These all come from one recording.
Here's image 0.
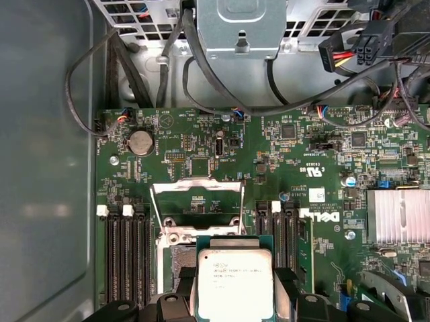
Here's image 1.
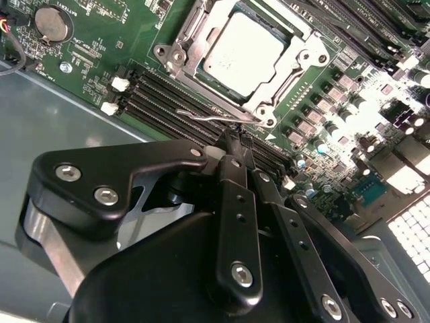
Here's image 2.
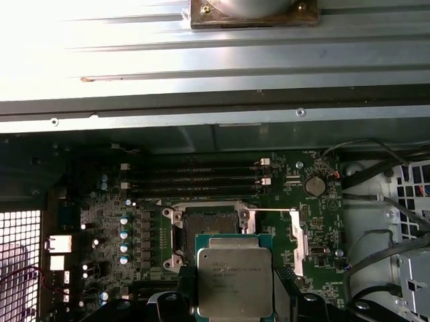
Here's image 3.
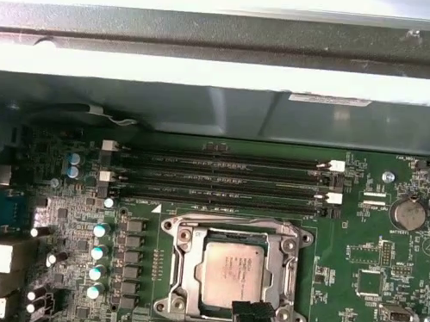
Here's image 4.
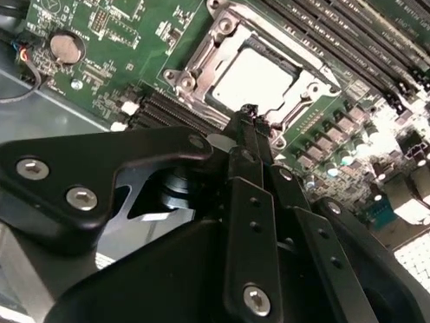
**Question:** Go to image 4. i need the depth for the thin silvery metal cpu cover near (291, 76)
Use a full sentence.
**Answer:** Looking through the camera, the thin silvery metal cpu cover near (291, 76) is about 21.6 cm away.

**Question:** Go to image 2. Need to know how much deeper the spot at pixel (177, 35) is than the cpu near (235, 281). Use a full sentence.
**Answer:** The range offset of the spot at pixel (177, 35) beyond the cpu near (235, 281) is 20.1 cm.

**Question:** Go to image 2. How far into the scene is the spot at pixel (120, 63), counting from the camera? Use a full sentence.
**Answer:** Measured from the camera, the spot at pixel (120, 63) is 33.0 cm away.

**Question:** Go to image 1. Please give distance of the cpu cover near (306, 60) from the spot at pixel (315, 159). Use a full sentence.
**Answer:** Between the cpu cover near (306, 60) and the spot at pixel (315, 159), the distance is 8.4 cm.

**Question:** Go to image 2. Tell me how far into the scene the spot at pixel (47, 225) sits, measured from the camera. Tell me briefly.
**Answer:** The depth of the spot at pixel (47, 225) is 26.3 cm.

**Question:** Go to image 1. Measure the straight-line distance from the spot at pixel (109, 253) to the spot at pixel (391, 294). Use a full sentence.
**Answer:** The Euclidean distance from the spot at pixel (109, 253) to the spot at pixel (391, 294) measures 8.7 cm.

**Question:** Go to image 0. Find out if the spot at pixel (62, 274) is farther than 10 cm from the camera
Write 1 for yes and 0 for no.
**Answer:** 1

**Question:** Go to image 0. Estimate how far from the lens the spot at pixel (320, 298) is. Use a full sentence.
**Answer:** Looking through the camera, the spot at pixel (320, 298) is about 10.6 cm away.

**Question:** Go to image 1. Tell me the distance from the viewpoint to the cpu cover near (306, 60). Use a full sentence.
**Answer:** The range from the camera to the cpu cover near (306, 60) is 17.4 cm.

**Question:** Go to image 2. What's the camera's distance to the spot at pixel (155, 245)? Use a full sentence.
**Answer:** In camera coordinates, the spot at pixel (155, 245) has a depth of 28.5 cm.

